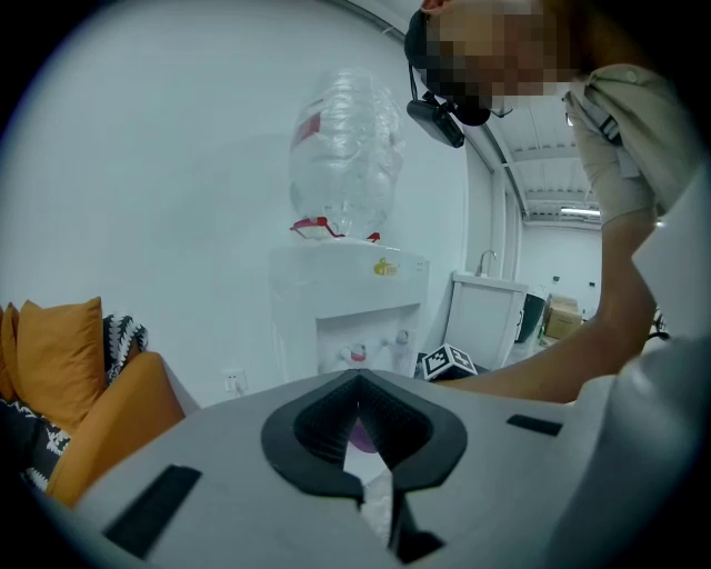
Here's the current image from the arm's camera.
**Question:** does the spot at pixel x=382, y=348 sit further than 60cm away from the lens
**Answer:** No

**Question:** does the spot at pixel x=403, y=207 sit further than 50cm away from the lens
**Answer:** Yes

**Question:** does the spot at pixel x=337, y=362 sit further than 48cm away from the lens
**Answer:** No

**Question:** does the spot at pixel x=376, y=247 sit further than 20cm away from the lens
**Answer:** Yes

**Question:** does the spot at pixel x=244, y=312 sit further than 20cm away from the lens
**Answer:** Yes

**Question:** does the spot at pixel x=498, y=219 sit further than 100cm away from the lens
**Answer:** Yes

